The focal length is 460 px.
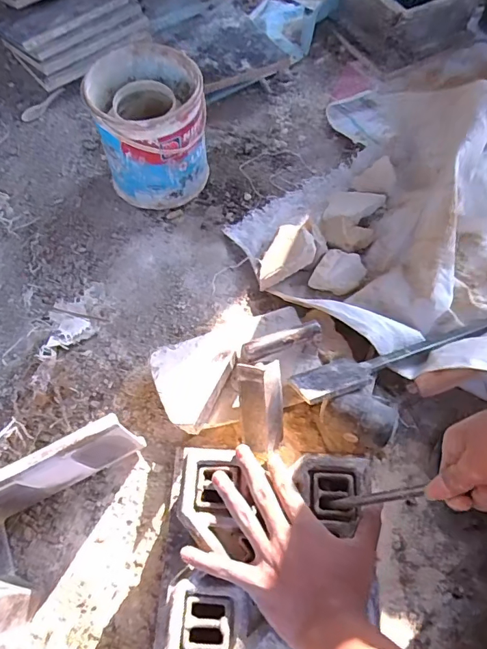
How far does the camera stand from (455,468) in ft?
1.210

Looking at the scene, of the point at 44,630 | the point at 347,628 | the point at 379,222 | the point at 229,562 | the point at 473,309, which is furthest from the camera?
the point at 379,222

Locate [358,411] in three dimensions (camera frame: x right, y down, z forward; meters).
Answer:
(0.145, 0.110, 0.574)

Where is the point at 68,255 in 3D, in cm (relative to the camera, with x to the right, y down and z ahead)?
(-29.6, -11.8, 77.2)

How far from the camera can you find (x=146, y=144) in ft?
2.227

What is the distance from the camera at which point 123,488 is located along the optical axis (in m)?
0.592

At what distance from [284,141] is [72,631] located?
858 millimetres

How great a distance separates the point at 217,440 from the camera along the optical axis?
2.029ft

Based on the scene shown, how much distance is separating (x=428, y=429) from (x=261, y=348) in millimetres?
268

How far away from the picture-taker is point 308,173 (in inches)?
33.80

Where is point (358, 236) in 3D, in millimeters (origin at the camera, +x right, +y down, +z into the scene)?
(189, -145, 747)

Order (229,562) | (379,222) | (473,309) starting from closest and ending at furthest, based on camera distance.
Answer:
(229,562) → (473,309) → (379,222)

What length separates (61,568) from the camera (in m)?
0.556

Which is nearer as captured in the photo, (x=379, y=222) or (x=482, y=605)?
(x=482, y=605)

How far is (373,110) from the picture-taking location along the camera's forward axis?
915 mm

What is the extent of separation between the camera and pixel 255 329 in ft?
2.180

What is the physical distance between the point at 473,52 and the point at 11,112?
0.990 meters

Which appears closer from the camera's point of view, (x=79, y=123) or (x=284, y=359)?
(x=284, y=359)

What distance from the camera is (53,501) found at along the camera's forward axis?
0.591 m

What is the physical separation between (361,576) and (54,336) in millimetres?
515

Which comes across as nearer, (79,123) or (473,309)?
(473,309)

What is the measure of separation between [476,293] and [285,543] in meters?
0.525

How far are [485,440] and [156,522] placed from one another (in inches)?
16.06
